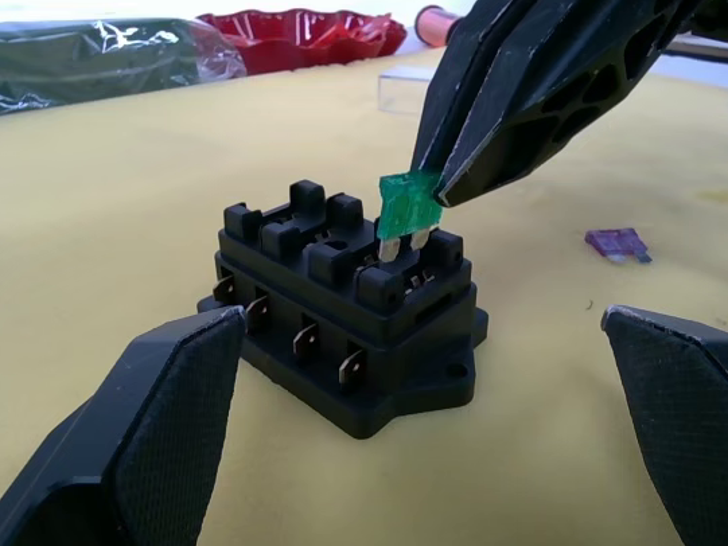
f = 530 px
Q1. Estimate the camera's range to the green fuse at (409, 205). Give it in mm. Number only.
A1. 110

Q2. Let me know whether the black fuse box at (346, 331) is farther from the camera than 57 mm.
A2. Yes.

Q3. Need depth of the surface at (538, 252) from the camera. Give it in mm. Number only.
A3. 196

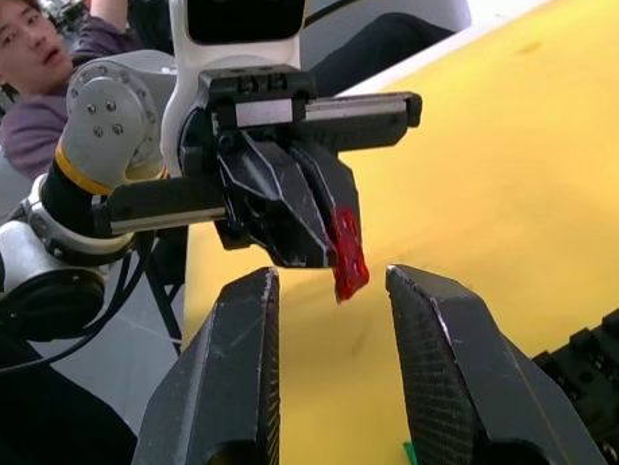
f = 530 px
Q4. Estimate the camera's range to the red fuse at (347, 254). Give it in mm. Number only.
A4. 113

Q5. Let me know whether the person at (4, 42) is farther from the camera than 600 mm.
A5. Yes.

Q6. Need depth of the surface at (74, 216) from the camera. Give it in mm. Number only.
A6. 318

